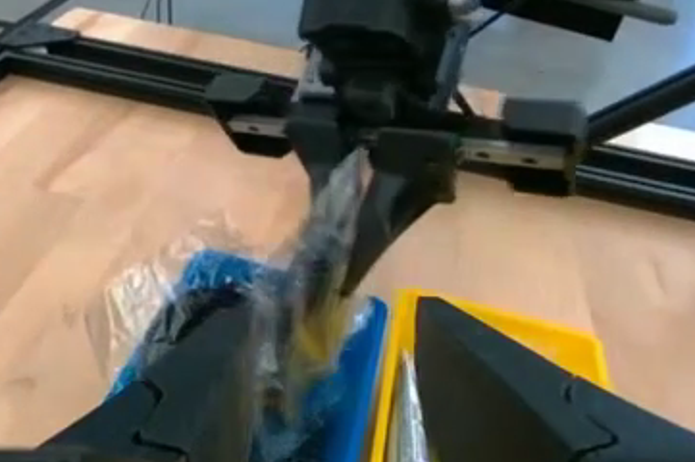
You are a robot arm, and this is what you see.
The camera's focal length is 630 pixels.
Does the yellow tray @ (565, 345) sit on the left-hand side of the gripper in this picture? (yes/no) No.
Distance the end effector must still advance to come level with the blue tray @ (214, 268) (millimeters)? 221 millimeters.
How far is the yellow tray @ (565, 345) in front of your fingers, counting only the gripper's forward direction (millimeters)? 198 millimeters.
